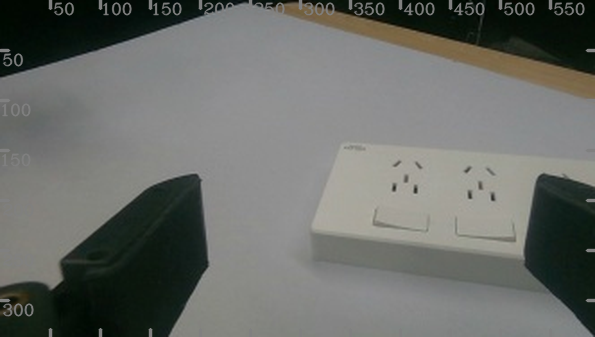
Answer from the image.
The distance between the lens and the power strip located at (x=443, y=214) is 21.0 cm.
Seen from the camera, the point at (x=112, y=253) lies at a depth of 6.4 cm.
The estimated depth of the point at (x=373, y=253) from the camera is 21.0 cm.
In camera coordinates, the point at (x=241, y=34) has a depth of 54.8 cm.
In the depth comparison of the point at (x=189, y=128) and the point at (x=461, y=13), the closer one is the point at (x=189, y=128).
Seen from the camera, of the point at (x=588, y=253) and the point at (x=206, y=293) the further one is the point at (x=206, y=293).
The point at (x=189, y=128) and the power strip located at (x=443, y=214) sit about 24.0 cm from each other.
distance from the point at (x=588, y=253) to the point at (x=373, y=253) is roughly 14.0 cm
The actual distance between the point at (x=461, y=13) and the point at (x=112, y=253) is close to 203.1 cm.
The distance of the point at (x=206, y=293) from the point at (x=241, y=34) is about 41.9 cm.
